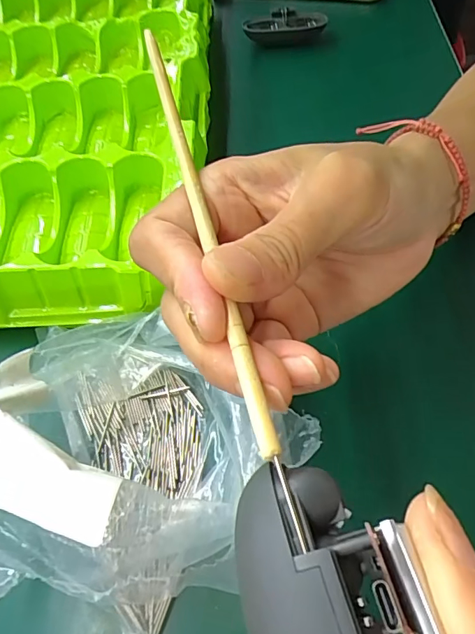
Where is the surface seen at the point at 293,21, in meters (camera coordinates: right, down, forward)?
(0.046, -0.243, 0.384)

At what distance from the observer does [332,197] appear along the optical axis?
0.14 m

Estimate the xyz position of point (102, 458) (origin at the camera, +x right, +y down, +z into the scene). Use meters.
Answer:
(-0.061, 0.064, 0.209)

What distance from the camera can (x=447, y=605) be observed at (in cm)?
9.4

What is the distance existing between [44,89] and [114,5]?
5.85 inches

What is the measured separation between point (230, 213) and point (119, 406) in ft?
0.37

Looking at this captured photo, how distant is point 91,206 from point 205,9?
0.23 metres

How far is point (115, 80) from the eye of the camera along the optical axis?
0.972 feet

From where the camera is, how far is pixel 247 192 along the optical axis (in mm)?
160

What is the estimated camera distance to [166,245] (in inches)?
5.41

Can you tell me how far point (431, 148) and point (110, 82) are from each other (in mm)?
209

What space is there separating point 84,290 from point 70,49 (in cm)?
23.6

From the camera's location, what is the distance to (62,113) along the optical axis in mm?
315

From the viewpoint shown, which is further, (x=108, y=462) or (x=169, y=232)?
(x=108, y=462)

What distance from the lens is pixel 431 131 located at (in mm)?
198

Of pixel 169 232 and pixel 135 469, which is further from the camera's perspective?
pixel 135 469

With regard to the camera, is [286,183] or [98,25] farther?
[98,25]

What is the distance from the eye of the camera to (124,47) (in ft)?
1.15

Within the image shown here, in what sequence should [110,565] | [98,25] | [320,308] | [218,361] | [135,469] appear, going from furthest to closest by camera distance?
[98,25] → [135,469] → [320,308] → [110,565] → [218,361]

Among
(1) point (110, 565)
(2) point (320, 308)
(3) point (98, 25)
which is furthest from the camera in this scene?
(3) point (98, 25)

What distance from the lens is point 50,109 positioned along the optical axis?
1.022 ft

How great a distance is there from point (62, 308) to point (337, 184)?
0.15 m

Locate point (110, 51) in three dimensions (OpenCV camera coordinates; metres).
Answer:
(-0.095, -0.199, 0.349)
